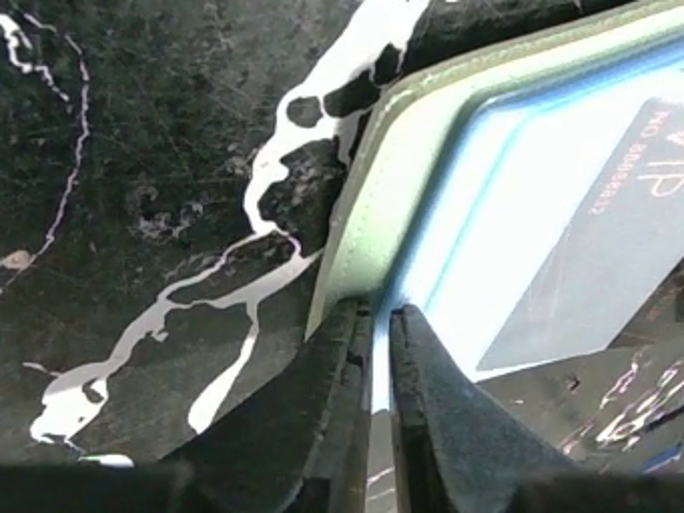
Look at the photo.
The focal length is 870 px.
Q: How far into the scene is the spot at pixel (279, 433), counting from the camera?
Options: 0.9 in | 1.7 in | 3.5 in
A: 3.5 in
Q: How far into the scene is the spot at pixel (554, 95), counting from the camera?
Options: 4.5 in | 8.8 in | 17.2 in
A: 4.5 in
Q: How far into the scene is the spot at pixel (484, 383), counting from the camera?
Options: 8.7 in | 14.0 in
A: 8.7 in
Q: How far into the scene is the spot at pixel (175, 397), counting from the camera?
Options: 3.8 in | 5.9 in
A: 5.9 in
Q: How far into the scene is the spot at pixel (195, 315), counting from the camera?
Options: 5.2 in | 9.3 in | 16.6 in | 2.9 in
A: 5.2 in
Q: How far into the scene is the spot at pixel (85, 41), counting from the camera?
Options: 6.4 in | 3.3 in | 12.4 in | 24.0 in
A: 3.3 in
